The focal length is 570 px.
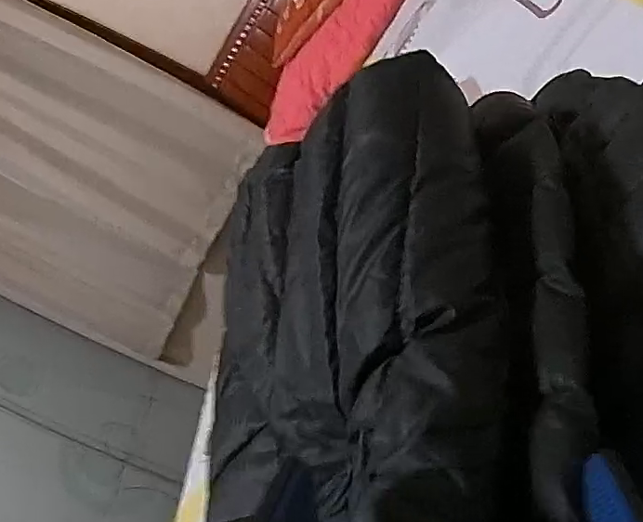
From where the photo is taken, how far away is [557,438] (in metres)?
0.12

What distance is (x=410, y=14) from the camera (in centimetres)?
104.0

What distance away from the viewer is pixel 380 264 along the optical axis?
0.16 m

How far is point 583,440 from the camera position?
11.5 cm

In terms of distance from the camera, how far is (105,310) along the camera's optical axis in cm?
252.5

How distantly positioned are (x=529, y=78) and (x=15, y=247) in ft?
8.15

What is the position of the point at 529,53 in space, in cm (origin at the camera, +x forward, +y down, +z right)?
(41.2, -16.8, 15.6)

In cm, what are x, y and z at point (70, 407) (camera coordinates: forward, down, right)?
(235.8, 61.0, -116.0)

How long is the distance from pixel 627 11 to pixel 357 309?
0.950 feet

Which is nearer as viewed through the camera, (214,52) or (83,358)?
(214,52)

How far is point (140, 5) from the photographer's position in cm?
183.1

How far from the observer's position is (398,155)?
181 mm

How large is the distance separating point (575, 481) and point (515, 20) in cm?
48.2

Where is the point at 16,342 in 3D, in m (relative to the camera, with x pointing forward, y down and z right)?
(2.427, 0.330, -1.466)

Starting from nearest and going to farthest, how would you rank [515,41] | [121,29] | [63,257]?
[515,41], [121,29], [63,257]

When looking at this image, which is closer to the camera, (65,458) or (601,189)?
(601,189)

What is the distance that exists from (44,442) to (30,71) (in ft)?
4.79

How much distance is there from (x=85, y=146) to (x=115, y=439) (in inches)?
49.09

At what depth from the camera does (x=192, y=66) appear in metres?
1.95

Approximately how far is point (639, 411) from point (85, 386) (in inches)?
105.73

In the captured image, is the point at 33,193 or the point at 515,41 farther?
the point at 33,193

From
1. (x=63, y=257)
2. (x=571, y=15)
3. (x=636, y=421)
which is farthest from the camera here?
(x=63, y=257)

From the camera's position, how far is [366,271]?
165 mm
